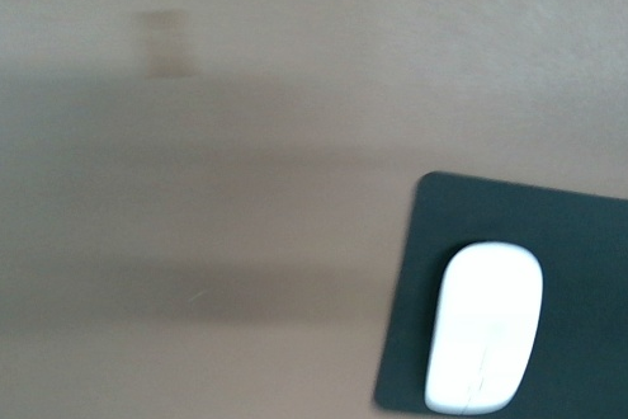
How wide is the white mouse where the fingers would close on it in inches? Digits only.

2.3

